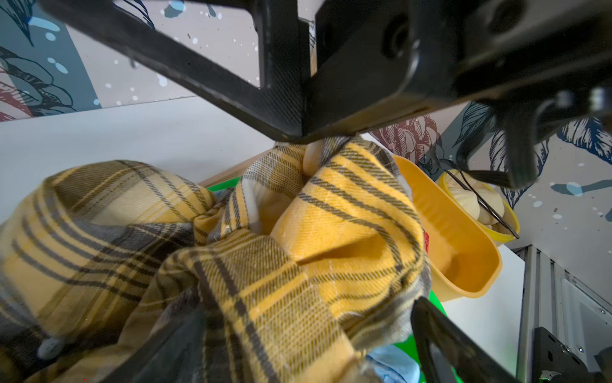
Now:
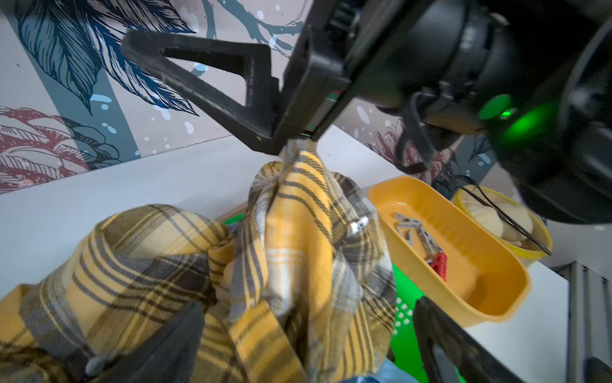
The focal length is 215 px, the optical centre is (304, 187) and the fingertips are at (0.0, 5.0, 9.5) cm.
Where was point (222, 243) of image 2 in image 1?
[210, 212]
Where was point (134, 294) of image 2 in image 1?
[100, 268]
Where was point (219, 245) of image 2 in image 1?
[207, 215]
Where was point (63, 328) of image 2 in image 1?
[4, 306]
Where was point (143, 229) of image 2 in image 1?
[110, 190]
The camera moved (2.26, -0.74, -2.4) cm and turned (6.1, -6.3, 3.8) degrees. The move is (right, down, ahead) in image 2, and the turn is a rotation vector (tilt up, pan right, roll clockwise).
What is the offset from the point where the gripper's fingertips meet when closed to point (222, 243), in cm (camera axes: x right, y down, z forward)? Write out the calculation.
Same point in image 1: (210, 212)
Lens distortion: small
With the camera's turn undone = (210, 212) rotated by (-6.1, 6.3, -3.8) degrees = (238, 239)
Shift in x = 238 - 222 = 16 px
Pixels from centre = 238 - 304 = -66 px
Depth = (focal length * move right - pixels from centre * move ahead) / shift = (215 * 2.26 - (-66) * (-2.4)) / 16 = (485.9 - 158.4) / 16 = 327.5 / 16 = 20.5 cm
Right of the camera ≈ -7.8 cm
Down from the camera ≈ 5.0 cm
Offset = (right, down, depth) - fingertips = (-7.8, 5.0, 20.5) - (0.0, 5.0, 9.5) = (-7.8, 0.0, 11.0) cm
Is that point where the fingertips would close? no
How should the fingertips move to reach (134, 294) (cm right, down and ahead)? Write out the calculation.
Same point in image 1: (100, 268)
Lens distortion: small
With the camera's turn undone = (100, 268) rotated by (-6.1, 6.3, -3.8) degrees = (139, 299)
Shift in x = 139 - 134 = 5 px, too small to triangulate
Depth ≈ 16.6 cm
Right of the camera ≈ -13.2 cm
Down from the camera ≈ 7.8 cm
Offset = (right, down, depth) - fingertips = (-13.2, 7.8, 16.6) - (0.0, 5.0, 9.5) = (-13.2, 2.8, 7.1) cm
Is that point where the fingertips would close? no
